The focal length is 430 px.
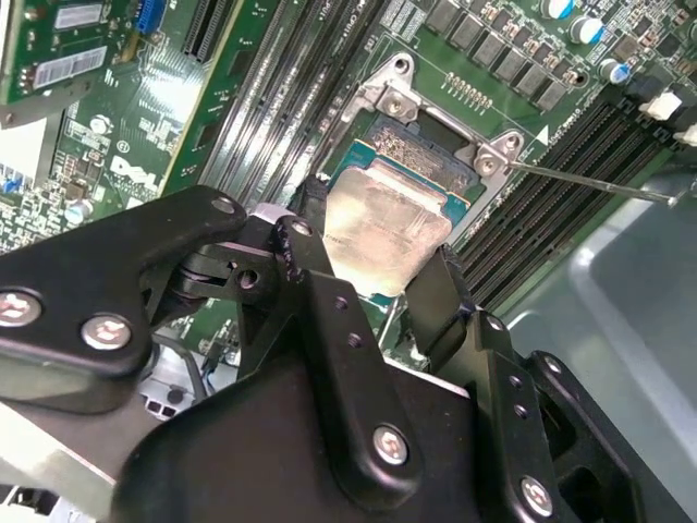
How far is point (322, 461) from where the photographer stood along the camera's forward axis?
0.203 ft

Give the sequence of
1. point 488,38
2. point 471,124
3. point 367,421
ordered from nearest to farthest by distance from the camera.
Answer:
point 367,421
point 488,38
point 471,124

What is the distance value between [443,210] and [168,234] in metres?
0.09

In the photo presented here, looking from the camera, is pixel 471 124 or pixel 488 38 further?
pixel 471 124

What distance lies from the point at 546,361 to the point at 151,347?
96 millimetres

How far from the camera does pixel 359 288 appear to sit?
0.16m

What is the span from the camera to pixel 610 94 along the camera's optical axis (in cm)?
16.5

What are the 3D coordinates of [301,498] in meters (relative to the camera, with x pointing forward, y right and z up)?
(0.056, -0.006, -0.031)

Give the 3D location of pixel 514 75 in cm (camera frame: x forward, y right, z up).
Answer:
(16.2, 6.3, 6.9)

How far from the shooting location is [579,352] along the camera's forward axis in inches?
7.18

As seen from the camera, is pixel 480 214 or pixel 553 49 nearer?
pixel 553 49

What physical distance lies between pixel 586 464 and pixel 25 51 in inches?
6.20

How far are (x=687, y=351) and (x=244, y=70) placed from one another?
18.4 centimetres

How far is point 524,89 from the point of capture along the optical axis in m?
0.16

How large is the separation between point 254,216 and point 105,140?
10.6cm

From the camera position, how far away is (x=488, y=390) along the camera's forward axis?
0.09 metres

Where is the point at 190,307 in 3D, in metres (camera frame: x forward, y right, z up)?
(0.098, -0.035, -0.011)

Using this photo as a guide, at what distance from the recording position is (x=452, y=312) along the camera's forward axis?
12.8cm

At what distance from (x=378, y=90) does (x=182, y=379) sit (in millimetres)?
224

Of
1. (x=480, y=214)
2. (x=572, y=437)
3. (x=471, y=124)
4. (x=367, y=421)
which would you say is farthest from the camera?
(x=480, y=214)

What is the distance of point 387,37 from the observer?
0.515ft

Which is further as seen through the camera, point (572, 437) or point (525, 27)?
point (525, 27)

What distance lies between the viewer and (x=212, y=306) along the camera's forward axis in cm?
23.2
